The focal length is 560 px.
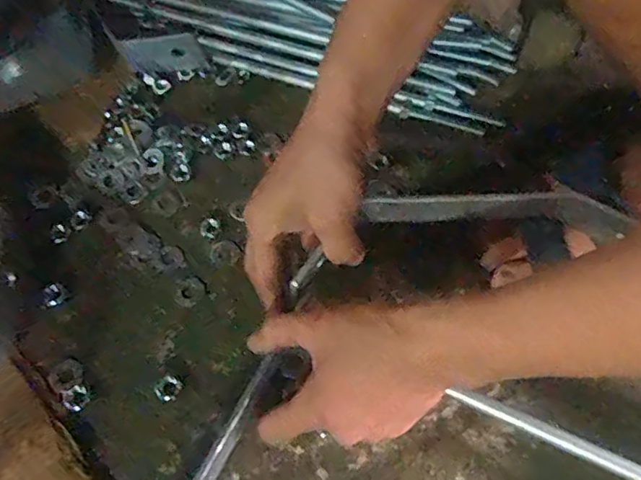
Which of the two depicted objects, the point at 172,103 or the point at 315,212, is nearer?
the point at 315,212

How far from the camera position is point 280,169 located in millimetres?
379

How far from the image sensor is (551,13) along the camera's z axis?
22.94 inches

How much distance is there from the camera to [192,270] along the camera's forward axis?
487mm

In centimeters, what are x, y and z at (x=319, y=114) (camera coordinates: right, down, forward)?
(-0.1, -8.2, 36.5)

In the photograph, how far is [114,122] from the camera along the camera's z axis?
1.819ft

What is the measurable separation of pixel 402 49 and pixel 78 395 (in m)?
0.337

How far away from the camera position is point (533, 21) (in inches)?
23.08

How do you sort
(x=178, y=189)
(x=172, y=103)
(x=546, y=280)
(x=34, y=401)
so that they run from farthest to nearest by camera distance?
(x=172, y=103), (x=178, y=189), (x=34, y=401), (x=546, y=280)

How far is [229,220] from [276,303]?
13.1 cm

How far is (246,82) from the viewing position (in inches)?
23.64

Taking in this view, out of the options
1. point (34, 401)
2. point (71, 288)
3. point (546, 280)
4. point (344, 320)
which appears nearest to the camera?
point (546, 280)

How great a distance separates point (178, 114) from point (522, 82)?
0.362m

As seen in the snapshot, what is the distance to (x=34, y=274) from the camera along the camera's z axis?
0.456 m

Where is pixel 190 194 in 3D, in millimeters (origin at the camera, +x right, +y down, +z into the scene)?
(-120, -42, 518)

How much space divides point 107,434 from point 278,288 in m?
0.165

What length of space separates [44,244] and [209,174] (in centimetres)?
15.5

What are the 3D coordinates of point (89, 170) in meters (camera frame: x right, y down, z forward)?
(-0.214, -0.065, 0.520)

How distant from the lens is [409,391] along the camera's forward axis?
1.152 ft

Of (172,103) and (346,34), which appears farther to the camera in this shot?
(172,103)

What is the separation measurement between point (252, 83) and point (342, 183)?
283 millimetres

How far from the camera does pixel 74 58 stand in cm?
56.8

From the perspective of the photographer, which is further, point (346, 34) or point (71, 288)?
point (71, 288)
